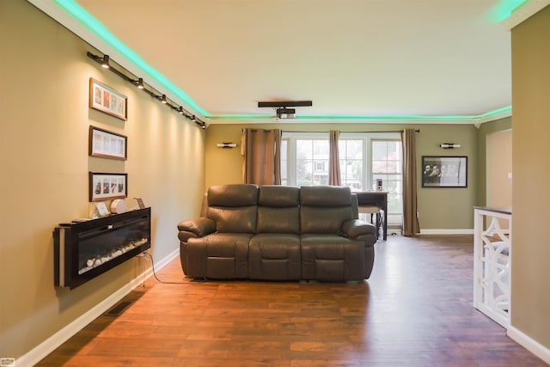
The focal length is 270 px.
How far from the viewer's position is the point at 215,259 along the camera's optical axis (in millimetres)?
3117

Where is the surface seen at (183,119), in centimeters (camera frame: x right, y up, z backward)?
(-149, 104, -446)

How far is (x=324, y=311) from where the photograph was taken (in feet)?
7.95

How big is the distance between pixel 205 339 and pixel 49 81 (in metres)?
2.11

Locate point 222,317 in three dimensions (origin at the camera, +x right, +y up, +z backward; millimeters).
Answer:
(-448, -1136, -2314)

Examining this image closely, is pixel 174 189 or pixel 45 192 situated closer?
pixel 45 192

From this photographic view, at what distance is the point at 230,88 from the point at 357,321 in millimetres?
3270

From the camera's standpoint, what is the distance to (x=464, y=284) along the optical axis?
305cm

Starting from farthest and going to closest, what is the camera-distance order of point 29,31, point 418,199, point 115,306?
point 418,199 > point 115,306 > point 29,31

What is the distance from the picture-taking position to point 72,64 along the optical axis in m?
2.08

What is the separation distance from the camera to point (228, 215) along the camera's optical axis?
3.70 meters

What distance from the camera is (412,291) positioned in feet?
9.37

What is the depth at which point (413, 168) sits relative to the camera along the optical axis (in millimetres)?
5656

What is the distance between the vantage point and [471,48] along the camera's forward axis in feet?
8.76

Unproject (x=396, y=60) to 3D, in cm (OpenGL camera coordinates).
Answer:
(131, 132, -293)

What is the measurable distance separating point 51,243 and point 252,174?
4.02 metres

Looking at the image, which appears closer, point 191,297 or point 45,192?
point 45,192

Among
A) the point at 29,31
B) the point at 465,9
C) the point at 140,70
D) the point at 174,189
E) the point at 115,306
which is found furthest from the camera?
the point at 174,189

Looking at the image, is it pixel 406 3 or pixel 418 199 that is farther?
pixel 418 199

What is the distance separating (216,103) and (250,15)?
8.94 feet

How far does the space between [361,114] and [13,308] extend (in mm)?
5519

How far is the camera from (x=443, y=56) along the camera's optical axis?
284cm

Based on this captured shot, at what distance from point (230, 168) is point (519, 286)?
485cm
